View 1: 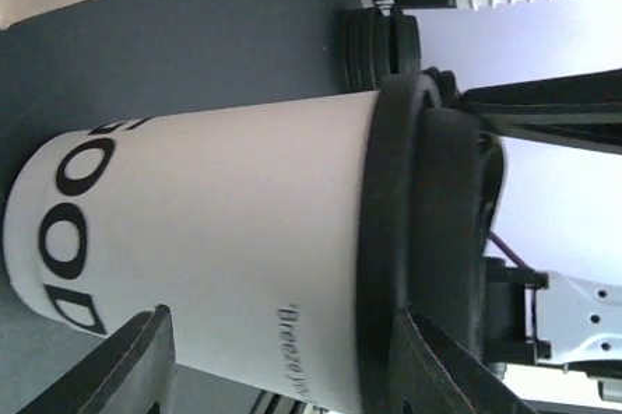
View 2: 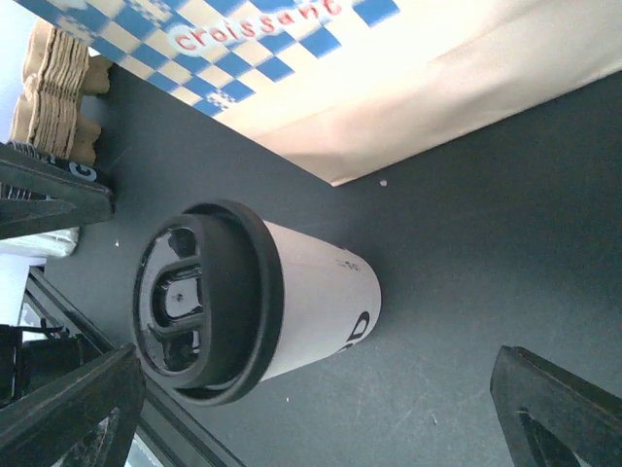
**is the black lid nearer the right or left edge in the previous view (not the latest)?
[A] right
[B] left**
A

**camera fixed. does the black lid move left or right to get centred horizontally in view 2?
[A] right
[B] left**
A

